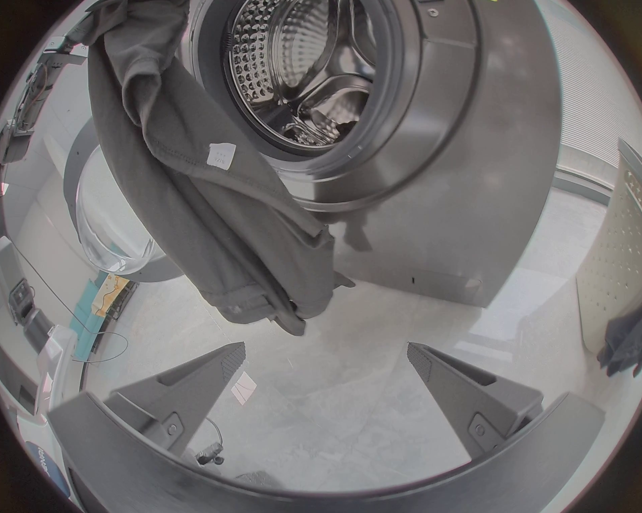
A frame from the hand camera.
Question: What's the depth of the spot at column 376, row 121 in this frame?
Answer: Close to 14.8 centimeters.

Question: What's the depth of the spot at column 250, row 386 in this frame?
Answer: Close to 37.2 centimeters.

Question: What's the depth of the spot at column 356, row 199 in this frame?
Answer: Close to 24.7 centimeters.

